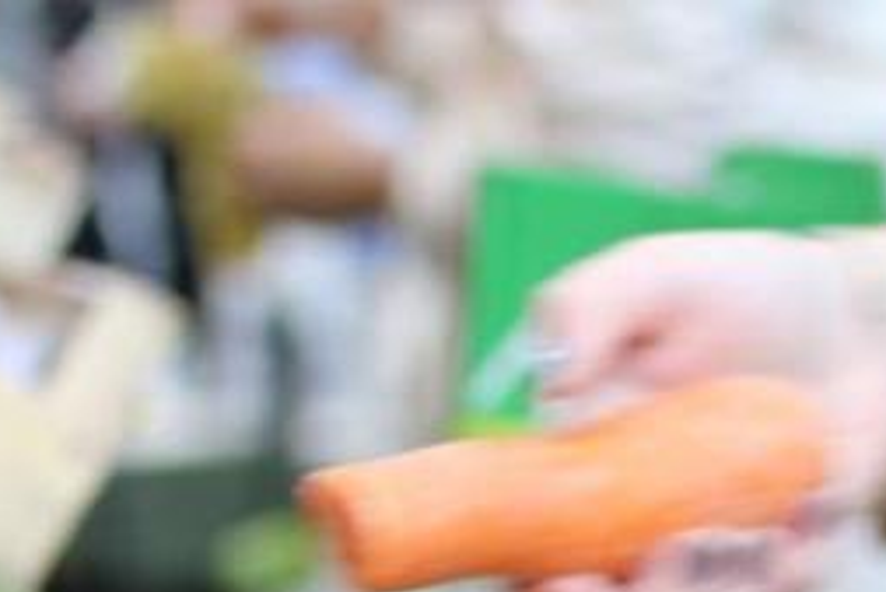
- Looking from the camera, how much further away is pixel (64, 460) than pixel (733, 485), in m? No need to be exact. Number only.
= 0.5
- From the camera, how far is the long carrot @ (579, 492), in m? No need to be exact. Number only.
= 1.3
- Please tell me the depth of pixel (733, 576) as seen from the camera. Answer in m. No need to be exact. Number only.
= 1.3
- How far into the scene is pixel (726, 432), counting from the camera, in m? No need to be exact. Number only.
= 1.3
